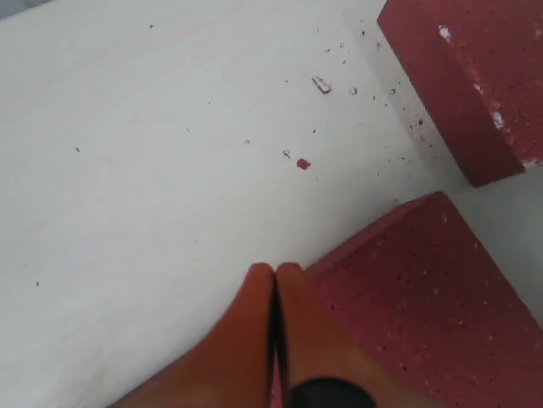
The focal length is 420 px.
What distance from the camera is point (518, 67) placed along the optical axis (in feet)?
0.675

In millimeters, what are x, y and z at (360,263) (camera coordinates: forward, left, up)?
(184, -40, -34)

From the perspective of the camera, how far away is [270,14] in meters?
0.257

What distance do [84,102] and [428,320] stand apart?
0.693 feet

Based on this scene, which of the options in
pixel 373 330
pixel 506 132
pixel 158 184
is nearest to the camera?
pixel 373 330

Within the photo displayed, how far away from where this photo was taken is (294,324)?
83 millimetres

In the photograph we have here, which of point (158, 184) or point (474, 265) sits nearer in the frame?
point (474, 265)

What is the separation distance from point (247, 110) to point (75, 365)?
0.532ft

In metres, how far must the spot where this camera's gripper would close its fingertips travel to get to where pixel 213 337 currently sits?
0.042

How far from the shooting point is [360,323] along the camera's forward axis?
17.8 centimetres

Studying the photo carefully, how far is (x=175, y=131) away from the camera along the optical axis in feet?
0.787

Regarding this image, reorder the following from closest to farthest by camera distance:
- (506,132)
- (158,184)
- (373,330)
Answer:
1. (373,330)
2. (506,132)
3. (158,184)

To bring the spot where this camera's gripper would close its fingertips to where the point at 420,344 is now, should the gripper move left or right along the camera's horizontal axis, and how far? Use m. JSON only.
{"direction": "right", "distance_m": 0.062}

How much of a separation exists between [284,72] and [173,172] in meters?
0.089

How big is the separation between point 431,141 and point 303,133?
0.076 m

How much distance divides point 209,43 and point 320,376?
8.76 inches

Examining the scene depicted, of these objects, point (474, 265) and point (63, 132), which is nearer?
point (474, 265)

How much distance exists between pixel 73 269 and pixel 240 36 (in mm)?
162

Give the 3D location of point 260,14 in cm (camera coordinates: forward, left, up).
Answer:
(25.7, 0.6, 10.5)

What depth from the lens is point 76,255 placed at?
0.223 m

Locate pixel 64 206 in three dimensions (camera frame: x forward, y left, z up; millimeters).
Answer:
(228, 111, -12)

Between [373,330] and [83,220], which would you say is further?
[83,220]

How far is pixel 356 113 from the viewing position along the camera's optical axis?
0.815 feet

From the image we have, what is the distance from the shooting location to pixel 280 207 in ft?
0.771

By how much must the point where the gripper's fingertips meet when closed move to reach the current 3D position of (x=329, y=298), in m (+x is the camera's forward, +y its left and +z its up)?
(0.061, -0.024, -0.017)

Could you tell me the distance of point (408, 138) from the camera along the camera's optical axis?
0.247 meters

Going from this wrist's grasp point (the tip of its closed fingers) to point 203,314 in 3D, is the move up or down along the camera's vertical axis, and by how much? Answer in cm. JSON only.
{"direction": "down", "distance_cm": 3.6}
